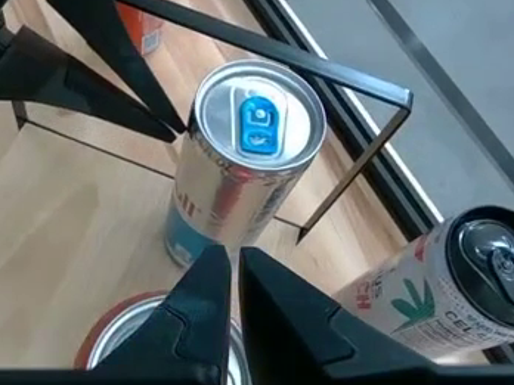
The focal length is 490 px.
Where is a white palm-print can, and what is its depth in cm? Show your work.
Position in the image: (468, 282)
Endpoints: (422, 236), (491, 346)
Apparent size = √((491 - 422)² + (346 - 236)²) = 130 px
Real size ≈ 5.2 cm
Distance from the camera = focal length · real size / apparent size = 490 · 5.2 / 130 = 19.6 cm
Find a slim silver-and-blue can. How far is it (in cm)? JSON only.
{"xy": [237, 149], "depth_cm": 17.9}
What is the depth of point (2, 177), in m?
0.304
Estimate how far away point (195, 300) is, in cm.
7.8
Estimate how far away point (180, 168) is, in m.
0.213
